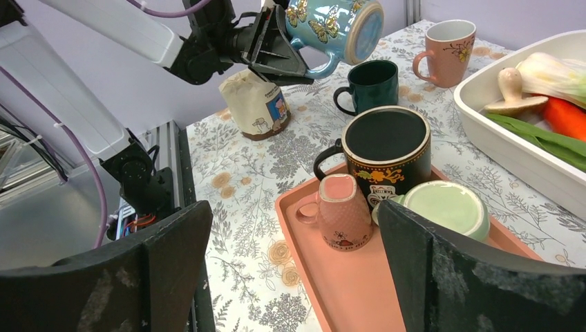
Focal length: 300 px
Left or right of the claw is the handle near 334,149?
right
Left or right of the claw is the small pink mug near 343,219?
right
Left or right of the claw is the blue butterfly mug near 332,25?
right
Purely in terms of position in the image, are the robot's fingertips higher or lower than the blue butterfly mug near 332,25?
lower
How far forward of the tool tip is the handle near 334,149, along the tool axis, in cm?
18.8 cm
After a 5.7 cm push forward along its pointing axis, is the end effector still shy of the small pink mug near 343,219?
yes
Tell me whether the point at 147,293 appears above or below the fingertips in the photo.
below
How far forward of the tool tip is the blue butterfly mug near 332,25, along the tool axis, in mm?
306 mm
